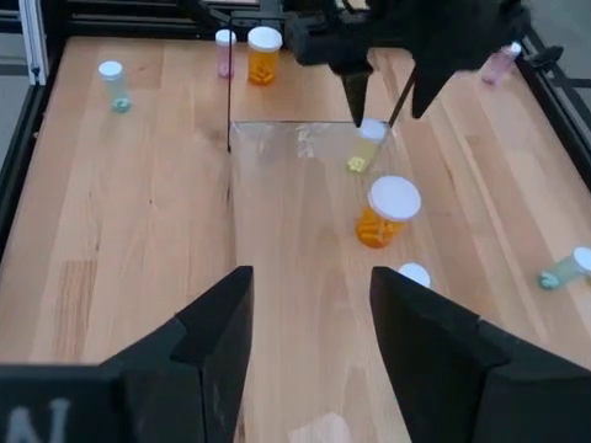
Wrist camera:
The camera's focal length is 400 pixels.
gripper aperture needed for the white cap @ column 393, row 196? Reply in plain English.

Close to 43 millimetres.

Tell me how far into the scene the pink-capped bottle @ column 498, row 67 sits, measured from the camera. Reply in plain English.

Around 606 millimetres.

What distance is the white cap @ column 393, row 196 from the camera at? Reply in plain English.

I'd say 357 millimetres.

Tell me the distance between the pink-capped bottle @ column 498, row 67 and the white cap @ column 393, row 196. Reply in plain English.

Straight line: 403 millimetres.

